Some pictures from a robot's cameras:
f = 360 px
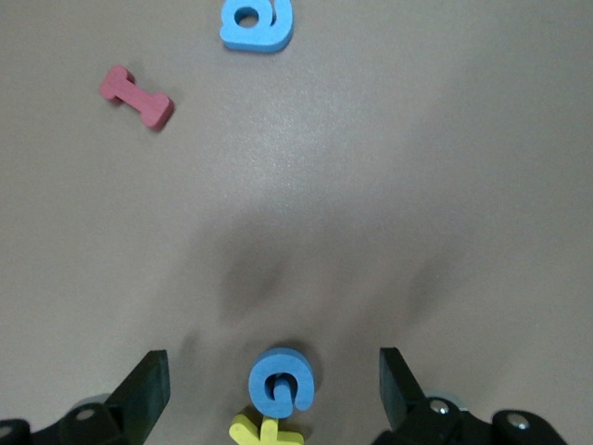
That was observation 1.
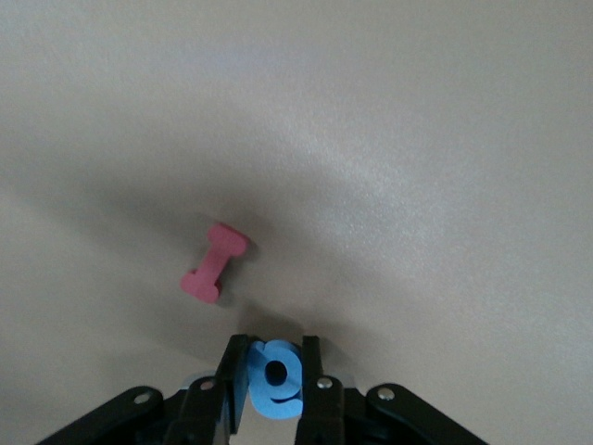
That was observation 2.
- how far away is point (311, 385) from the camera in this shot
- around 116 mm
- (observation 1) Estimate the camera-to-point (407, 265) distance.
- around 171 mm
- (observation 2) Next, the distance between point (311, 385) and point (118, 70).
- around 139 mm
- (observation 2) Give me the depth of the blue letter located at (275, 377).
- around 144 mm
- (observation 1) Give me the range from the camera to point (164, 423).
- around 175 mm
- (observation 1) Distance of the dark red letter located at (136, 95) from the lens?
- around 163 mm
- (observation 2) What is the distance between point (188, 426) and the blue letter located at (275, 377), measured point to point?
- around 58 mm
